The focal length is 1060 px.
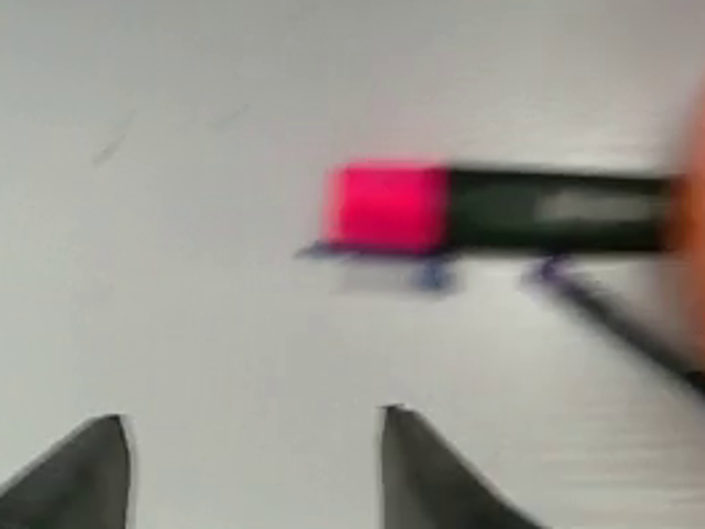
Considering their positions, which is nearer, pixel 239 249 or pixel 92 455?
pixel 92 455

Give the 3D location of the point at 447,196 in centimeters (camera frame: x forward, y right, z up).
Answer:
(32.6, 2.8, 2.1)

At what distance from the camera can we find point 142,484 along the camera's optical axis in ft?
1.131

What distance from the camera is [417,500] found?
0.108 metres

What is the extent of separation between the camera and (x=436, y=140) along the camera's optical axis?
0.346 meters

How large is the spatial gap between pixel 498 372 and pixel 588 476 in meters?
0.041

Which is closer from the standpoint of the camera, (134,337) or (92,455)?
(92,455)

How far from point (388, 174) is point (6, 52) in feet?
0.498

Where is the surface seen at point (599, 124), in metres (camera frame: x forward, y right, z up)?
(0.338, 0.077, 0.044)

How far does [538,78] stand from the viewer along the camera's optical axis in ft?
1.127

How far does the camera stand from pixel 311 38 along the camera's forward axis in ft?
1.176

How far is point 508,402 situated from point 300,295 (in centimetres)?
7.5

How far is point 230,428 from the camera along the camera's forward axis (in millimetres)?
343

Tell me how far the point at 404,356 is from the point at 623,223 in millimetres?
78

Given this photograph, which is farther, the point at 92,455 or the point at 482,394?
the point at 482,394

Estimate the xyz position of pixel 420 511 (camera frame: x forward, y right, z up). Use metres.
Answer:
(0.105, 0.007, -0.025)

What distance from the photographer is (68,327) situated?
357 millimetres

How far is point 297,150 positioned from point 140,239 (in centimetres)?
6.2

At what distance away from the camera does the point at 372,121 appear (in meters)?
0.350

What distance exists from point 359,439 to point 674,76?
15.0 centimetres

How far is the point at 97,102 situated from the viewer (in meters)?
0.368
